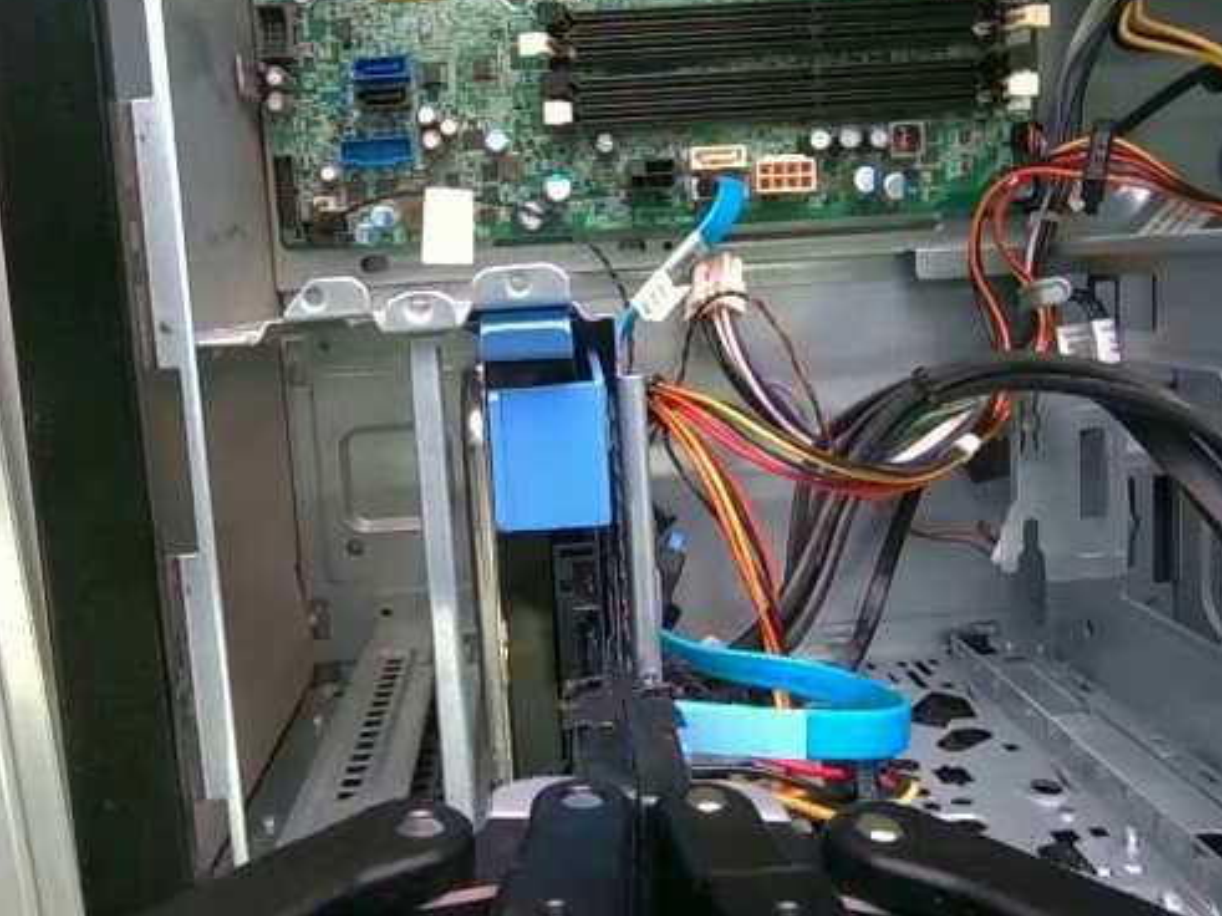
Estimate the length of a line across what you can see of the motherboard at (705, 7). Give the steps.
Actual size ≈ 23.9 cm
Opposite edges: (257, 7), (1041, 7)
Size in pixels = 1041 - 257 = 784 px
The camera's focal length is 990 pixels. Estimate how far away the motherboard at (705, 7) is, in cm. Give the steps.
Distance = focal length × actual size / size in pixels = 990 × 23.9 / 784 = 30.2 cm
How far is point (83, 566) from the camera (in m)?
0.162
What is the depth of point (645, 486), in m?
0.192
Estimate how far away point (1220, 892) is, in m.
0.202
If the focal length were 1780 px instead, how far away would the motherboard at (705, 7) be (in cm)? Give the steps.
Distance = focal length × actual size / size in pixels = 1780 × 23.9 / 784 = 54.3 cm
